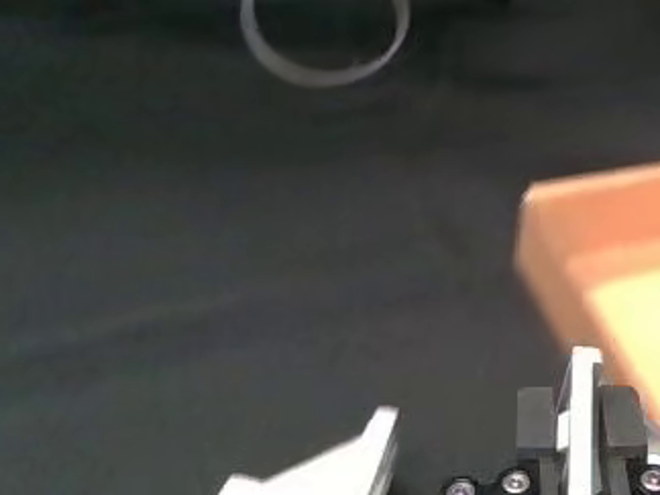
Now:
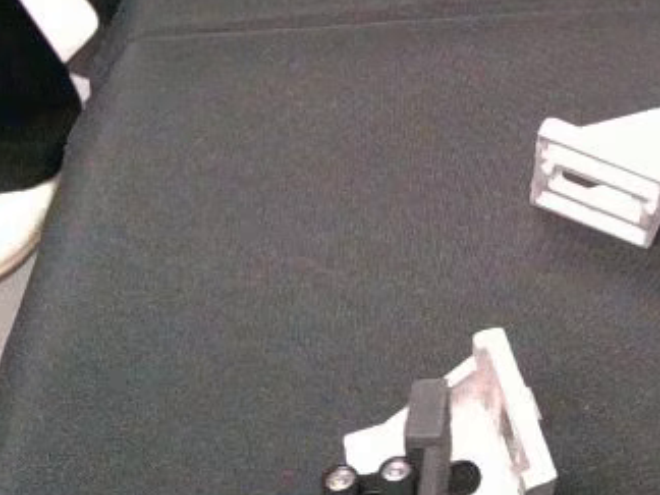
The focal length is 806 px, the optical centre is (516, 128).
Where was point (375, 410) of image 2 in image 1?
out of view
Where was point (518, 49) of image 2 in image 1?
[222, 373]
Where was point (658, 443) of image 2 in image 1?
out of view
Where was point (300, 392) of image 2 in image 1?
out of view
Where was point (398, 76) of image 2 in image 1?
[86, 428]
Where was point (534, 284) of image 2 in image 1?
out of view
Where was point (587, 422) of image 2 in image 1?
out of view
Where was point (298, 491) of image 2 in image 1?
out of view
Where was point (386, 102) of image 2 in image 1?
[69, 464]
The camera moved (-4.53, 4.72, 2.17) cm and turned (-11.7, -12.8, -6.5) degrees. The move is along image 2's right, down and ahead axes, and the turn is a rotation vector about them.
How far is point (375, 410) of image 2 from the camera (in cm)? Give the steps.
In image 1: out of view, so can't triangulate
Depth by eye ≈ 20.4 cm
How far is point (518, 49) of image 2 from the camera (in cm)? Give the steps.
In image 1: (222, 373)
Lens distortion: small
Corrected for the turn = (222, 373) rotated by (11.7, 12.8, 6.5) degrees = (406, 171)
Parallax in y = 171 - 49 = 122 px
Pixels from centre = 171 - 128 = 43 px
Depth = (focal length · move down - pixels from centre · move ahead) / parallax = (806 · 4.72 - 43 · 2.17) / 122 = (3804.32 - 93.31) / 122 = 3711.01 / 122 = 30.4 cm
